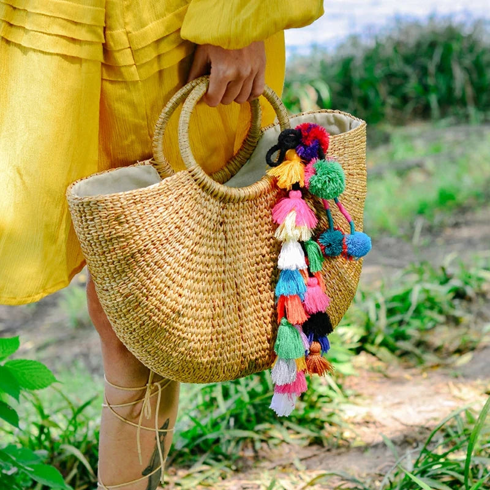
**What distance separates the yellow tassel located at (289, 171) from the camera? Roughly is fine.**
approx. 1.6 m

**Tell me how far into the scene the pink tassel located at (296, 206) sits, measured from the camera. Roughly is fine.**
approx. 1.6 m

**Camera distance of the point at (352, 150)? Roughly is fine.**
approx. 1.7 m

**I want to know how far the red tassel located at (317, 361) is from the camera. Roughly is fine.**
approx. 1.7 m

